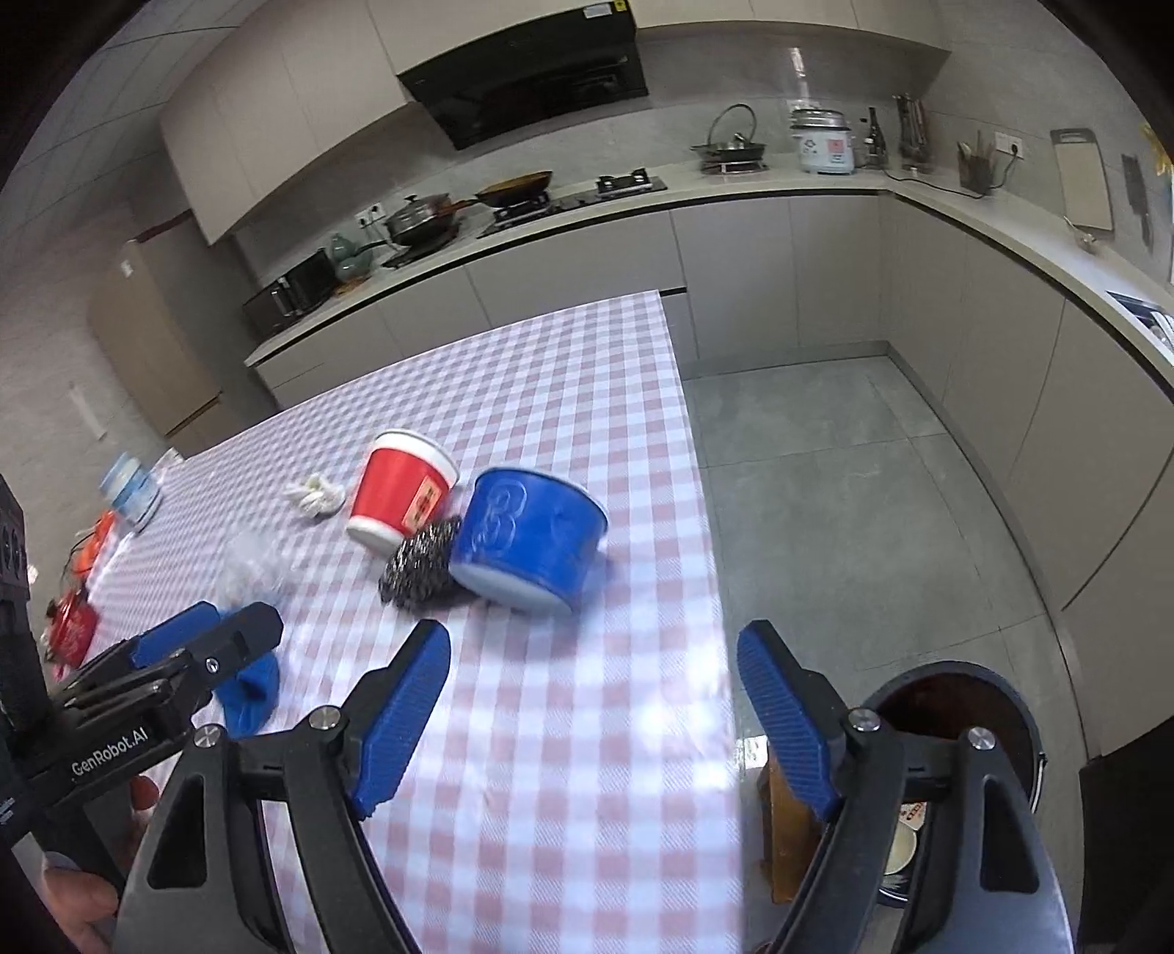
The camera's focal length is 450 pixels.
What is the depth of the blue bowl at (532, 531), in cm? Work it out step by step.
True size ≈ 6.7 cm
Opposite edges: (463, 517), (591, 562)
Apparent size = sqrt((591 - 463)^2 + (562 - 517)^2) = 136 px
Depth = focal length * true size / apparent size = 450 * 6.7 / 136 = 22.2 cm
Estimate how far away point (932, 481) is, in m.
1.156
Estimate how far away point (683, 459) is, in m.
0.302
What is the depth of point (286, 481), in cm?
47.2
